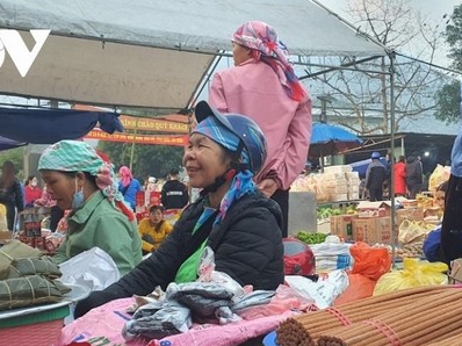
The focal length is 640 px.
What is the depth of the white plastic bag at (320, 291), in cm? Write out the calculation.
Endpoints: (285, 282), (348, 275)
Actual size ≈ 20.7 cm
Size in the image = √((348 − 285)² + (282 − 275)²) = 63 px
Depth = focal length × actual size / size in the image = 640 × 20.7 / 63 = 210.3 cm
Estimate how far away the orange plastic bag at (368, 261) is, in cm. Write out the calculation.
Endpoints: (351, 256), (391, 256)
Actual size ≈ 24.4 cm
Size in the image = 391 − 351 = 40 px
Depth = focal length × actual size / size in the image = 640 × 24.4 / 40 = 390.4 cm
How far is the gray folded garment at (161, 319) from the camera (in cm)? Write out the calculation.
Endpoints: (123, 327), (192, 318)
Actual size ≈ 18.0 cm
Size in the image = √((192 − 123)² + (327 − 318)²) = 70 px
Depth = focal length × actual size / size in the image = 640 × 18.0 / 70 = 164.6 cm
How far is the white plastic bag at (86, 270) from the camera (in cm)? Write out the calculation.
Endpoints: (62, 282), (111, 256)
Actual size ≈ 25.4 cm
Size in the image = √((111 − 62)² + (282 − 256)²) = 55 px
Depth = focal length × actual size / size in the image = 640 × 25.4 / 55 = 295.6 cm
